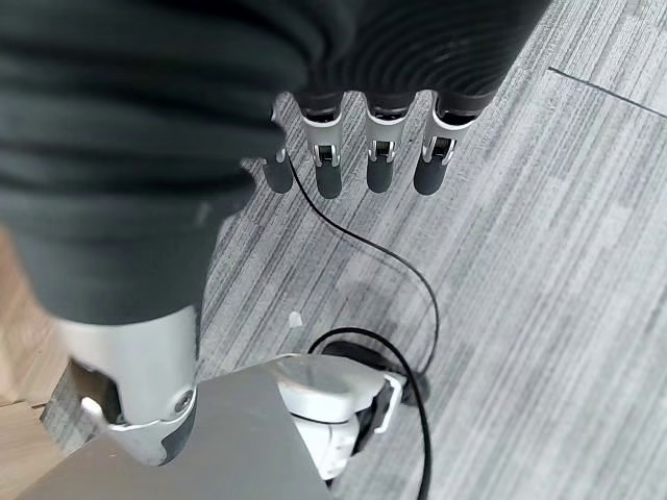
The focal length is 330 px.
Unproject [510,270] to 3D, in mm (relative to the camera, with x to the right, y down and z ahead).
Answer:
(318, 4, 543)

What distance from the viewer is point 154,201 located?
4.8cm

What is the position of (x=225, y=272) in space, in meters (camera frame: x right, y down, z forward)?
(-0.166, 0.009, 0.594)

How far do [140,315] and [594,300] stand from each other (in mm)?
665

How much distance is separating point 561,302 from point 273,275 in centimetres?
47.5

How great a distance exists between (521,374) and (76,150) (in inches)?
24.68

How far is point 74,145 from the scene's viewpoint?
0.134 feet

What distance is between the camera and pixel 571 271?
1.748ft

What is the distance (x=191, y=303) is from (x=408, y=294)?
0.519m

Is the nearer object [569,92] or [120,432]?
[120,432]

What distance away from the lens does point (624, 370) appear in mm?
508

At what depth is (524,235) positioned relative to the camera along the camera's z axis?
1.795ft

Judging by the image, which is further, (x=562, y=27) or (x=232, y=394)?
(x=562, y=27)

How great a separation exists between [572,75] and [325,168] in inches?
25.19

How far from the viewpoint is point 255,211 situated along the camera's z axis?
0.601 metres

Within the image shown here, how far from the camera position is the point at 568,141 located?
55.7cm

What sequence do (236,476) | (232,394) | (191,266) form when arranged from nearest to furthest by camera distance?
1. (191,266)
2. (236,476)
3. (232,394)

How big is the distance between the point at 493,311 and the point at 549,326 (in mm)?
87

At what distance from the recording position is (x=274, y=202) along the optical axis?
600 mm

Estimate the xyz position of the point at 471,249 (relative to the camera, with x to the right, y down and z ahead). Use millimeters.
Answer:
(260, -31, 554)

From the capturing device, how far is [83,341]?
2.42 inches

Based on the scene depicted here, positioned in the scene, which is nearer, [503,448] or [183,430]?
[183,430]

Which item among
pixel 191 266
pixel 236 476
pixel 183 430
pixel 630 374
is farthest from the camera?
pixel 630 374
